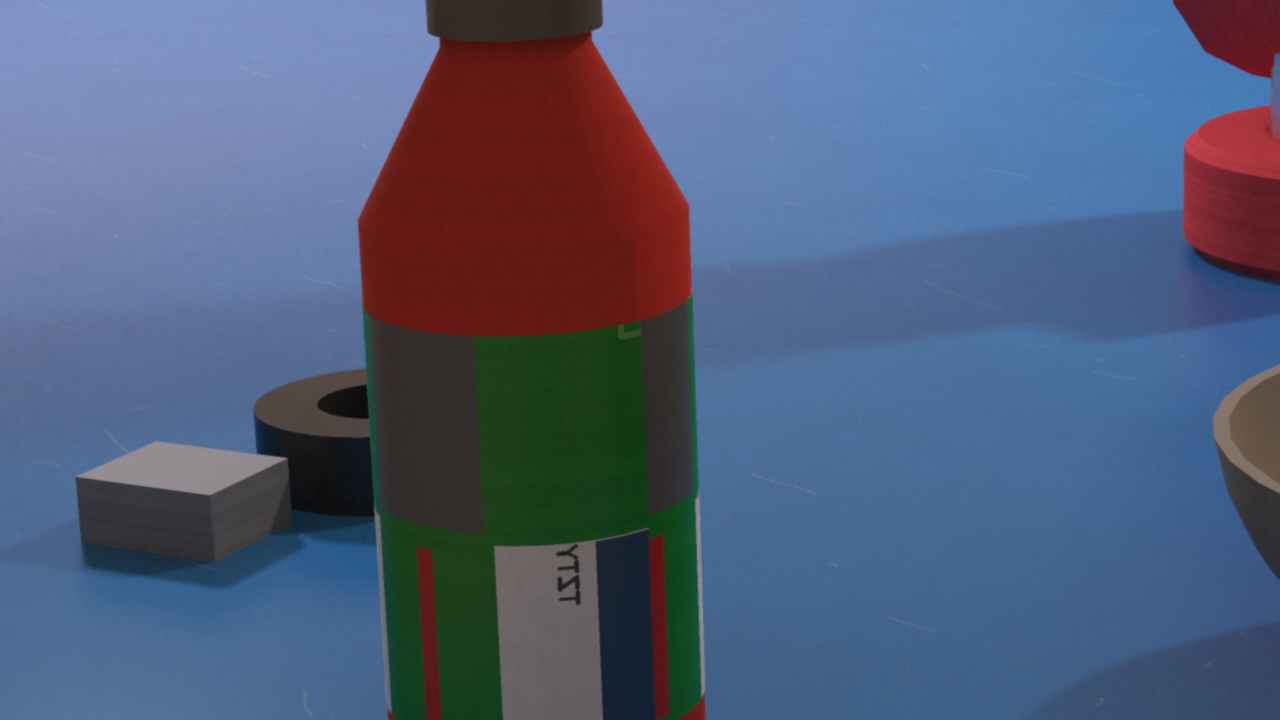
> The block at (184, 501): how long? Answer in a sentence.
Judging from the image, the block at (184, 501) is about 4.9 centimeters long.
